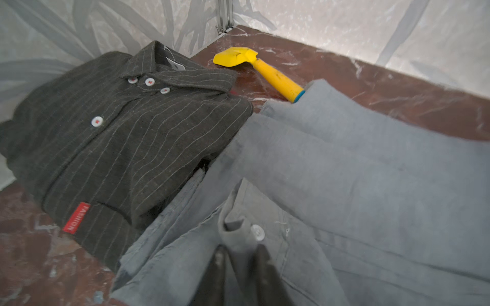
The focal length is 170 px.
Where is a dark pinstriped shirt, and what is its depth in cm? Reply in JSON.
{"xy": [118, 162], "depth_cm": 16.6}
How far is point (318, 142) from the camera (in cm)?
23.5
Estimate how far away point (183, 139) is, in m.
0.16
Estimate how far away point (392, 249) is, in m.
0.17
